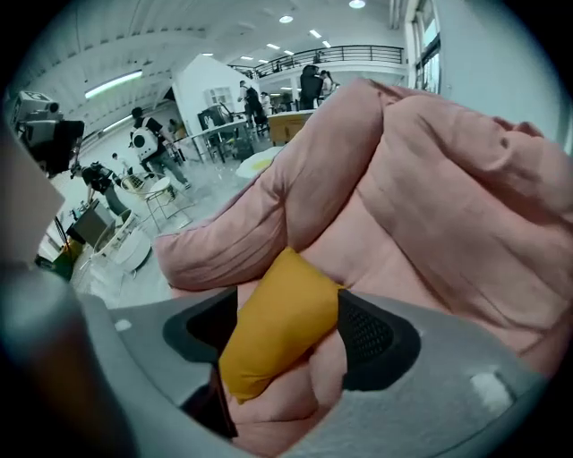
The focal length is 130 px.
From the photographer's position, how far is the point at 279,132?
171.2cm

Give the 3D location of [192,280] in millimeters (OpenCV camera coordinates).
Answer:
(-272, 160, 325)

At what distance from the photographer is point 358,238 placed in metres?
0.214

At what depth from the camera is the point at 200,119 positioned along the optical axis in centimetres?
262.8

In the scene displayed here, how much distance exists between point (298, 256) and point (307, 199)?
0.135 meters

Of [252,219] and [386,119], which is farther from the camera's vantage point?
[252,219]

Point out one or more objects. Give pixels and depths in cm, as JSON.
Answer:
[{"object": "pillow", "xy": [273, 326], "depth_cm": 20.9}]

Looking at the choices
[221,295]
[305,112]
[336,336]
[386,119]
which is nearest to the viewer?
[221,295]

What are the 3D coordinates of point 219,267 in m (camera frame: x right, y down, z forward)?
(-0.172, 0.110, 0.316)

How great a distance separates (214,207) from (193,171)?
6.838ft

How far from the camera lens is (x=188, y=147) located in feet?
9.759

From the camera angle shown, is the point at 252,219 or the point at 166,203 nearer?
the point at 252,219

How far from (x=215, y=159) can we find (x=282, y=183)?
365.3 cm

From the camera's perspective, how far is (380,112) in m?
0.162

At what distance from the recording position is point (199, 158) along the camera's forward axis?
3.210 metres

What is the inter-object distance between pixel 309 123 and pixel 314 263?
11.39 inches

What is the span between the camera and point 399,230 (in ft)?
0.481

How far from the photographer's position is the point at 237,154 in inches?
104.49
